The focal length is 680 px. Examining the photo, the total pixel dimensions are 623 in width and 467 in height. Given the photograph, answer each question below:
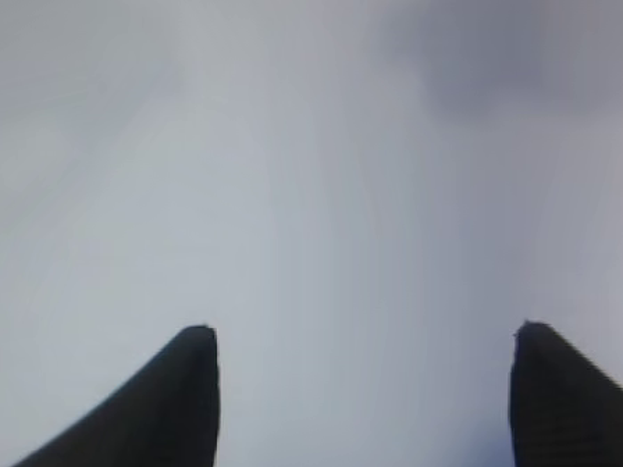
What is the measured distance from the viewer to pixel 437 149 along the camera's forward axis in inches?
10.64

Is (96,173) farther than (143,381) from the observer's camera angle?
Yes

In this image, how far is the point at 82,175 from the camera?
272 mm

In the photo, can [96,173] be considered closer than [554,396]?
No

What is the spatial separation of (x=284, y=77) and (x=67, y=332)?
13.4 centimetres

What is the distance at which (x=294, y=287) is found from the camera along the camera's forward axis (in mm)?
281

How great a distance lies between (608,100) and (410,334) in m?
0.124

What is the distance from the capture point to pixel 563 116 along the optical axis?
268 millimetres

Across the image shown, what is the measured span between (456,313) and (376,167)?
0.229 feet

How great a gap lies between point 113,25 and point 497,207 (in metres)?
0.166

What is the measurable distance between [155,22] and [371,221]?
0.114 m

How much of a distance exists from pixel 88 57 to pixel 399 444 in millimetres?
200

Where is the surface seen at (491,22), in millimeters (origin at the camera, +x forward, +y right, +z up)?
(261, 70, 82)

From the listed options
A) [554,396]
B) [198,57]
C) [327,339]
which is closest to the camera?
[554,396]

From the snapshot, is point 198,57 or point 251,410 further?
point 251,410

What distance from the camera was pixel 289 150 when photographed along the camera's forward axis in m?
0.270

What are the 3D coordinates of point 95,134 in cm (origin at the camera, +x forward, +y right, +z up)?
(26.9, -8.3, 3.9)

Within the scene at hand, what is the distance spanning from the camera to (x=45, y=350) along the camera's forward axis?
11.23 inches

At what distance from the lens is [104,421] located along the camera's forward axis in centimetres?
9.0

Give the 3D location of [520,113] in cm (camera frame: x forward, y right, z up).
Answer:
(26.7, 8.4, 4.8)

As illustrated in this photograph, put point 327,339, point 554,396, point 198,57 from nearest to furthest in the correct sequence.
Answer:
point 554,396 < point 198,57 < point 327,339

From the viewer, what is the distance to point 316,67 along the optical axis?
10.39 inches

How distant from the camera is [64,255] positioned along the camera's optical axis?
27.8 centimetres
